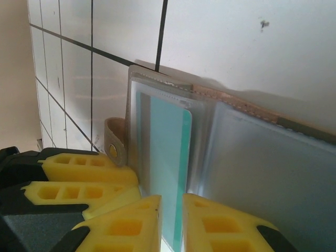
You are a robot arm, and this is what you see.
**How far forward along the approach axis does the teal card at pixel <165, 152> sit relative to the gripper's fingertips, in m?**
0.028 m

